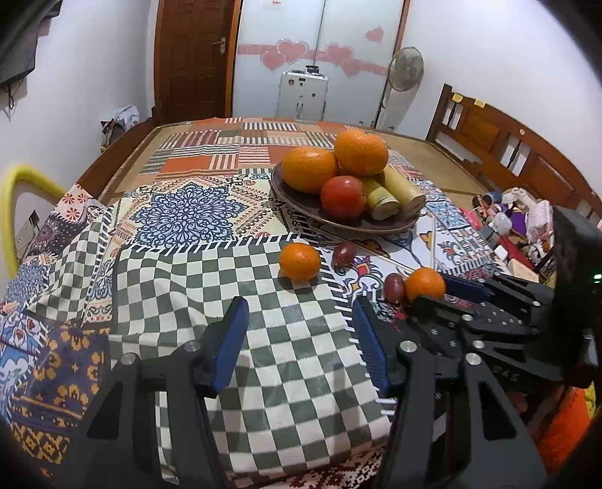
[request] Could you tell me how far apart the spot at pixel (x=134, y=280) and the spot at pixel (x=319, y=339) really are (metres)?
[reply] 0.157 meters
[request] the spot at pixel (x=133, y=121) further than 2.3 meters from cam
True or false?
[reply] false
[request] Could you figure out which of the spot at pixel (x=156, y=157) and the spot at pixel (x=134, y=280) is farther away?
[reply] the spot at pixel (x=156, y=157)
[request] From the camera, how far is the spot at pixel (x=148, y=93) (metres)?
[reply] 1.768 meters
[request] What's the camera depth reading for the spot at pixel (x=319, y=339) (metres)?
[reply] 0.157 meters
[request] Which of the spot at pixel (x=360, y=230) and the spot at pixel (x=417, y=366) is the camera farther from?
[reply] the spot at pixel (x=360, y=230)
